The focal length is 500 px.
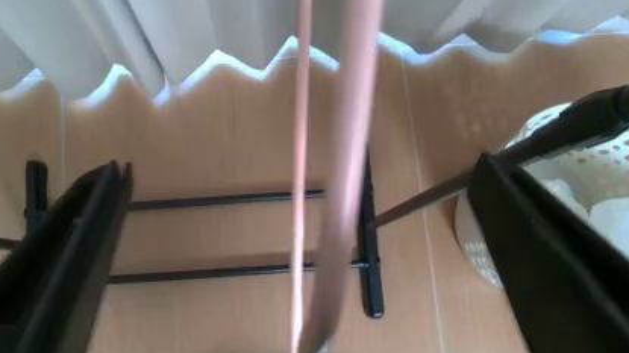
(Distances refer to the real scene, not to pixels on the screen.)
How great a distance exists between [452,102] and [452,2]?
283mm

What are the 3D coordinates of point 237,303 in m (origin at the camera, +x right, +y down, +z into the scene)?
(-0.170, 0.280, 1.077)

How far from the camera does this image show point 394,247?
114.0cm

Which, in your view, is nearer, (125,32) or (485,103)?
(125,32)

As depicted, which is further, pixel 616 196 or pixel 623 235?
pixel 616 196

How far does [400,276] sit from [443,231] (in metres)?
0.143

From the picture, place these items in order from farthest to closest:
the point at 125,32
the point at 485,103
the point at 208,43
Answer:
1. the point at 485,103
2. the point at 208,43
3. the point at 125,32

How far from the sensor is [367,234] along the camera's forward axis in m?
1.105

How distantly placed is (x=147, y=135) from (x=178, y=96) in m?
0.118

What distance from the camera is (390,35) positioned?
121.2cm

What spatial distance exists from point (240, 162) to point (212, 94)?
179 millimetres

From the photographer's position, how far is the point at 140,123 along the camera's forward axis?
3.735 feet

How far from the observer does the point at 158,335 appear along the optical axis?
104.4 cm

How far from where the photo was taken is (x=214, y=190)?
1124mm

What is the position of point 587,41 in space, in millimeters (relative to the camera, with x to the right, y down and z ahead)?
(670, -333, 1315)

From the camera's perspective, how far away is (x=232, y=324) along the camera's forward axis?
1067 millimetres

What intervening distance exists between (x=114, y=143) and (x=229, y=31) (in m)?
0.384

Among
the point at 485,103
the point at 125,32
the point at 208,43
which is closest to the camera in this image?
the point at 125,32

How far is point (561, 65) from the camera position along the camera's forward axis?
1290 mm

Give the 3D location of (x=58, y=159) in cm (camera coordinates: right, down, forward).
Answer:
(-59.2, -4.0, 110.0)

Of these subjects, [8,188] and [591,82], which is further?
[591,82]

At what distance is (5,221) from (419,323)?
3.130ft

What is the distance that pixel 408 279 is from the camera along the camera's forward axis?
1.128 m
